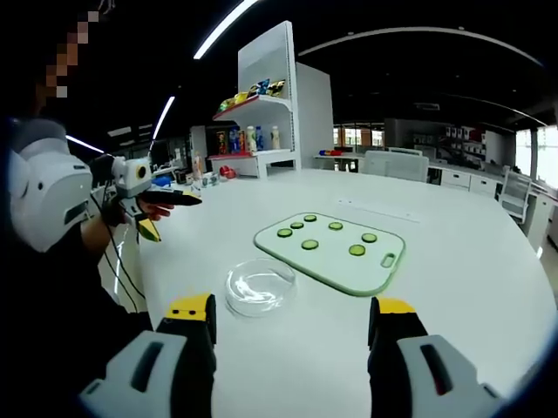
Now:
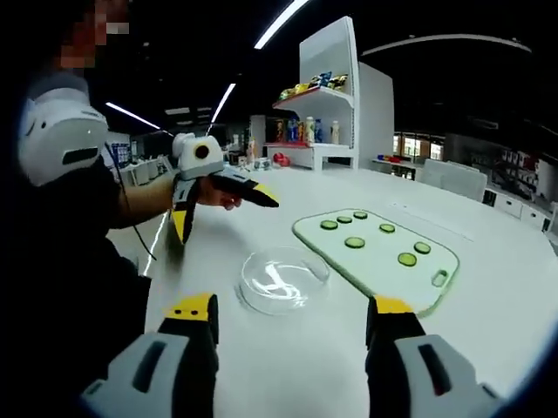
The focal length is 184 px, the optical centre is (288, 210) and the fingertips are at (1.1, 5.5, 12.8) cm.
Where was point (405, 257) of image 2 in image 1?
[355, 248]
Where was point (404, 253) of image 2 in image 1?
[353, 245]
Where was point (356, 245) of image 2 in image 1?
[311, 246]
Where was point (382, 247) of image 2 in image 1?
[333, 244]
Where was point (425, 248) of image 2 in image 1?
[372, 237]
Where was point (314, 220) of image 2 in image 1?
[271, 231]
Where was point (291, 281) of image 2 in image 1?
[265, 286]
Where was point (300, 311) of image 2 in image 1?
[277, 311]
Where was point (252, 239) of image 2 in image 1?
[217, 257]
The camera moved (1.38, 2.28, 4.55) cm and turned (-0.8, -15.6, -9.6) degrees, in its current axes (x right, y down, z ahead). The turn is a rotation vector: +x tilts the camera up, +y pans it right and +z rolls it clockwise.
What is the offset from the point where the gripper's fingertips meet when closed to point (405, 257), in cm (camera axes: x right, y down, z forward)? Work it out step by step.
Same point in image 1: (355, 248)
Lens distortion: too large to triangulate
Depth ≈ 23.4 cm
Right of the camera ≈ 18.0 cm
Down from the camera ≈ 7.2 cm
Offset = (right, down, depth) − fingertips = (18.0, 7.2, 23.4) − (1.1, 5.5, 12.8) = (16.9, 1.7, 10.6) cm
Between the fingers? no
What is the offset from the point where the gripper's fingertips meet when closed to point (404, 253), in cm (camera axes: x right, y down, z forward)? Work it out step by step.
Same point in image 1: (353, 245)
Lens distortion: too large to triangulate
Depth ≈ 24.2 cm
Right of the camera ≈ 18.1 cm
Down from the camera ≈ 6.8 cm
Offset = (right, down, depth) − fingertips = (18.1, 6.8, 24.2) − (1.1, 5.5, 12.8) = (17.0, 1.3, 11.4) cm
Between the fingers? no
